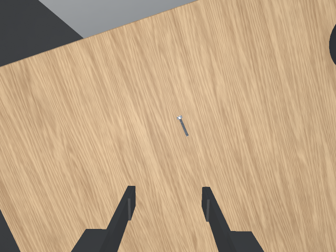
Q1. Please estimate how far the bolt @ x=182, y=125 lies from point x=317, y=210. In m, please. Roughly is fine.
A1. 0.25 m

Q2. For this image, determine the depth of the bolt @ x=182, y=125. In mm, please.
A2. 234 mm

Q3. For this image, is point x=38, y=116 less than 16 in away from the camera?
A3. yes

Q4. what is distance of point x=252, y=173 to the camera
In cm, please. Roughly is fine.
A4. 25 cm

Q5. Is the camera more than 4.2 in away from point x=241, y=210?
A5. yes

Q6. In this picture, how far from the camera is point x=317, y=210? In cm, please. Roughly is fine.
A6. 26 cm

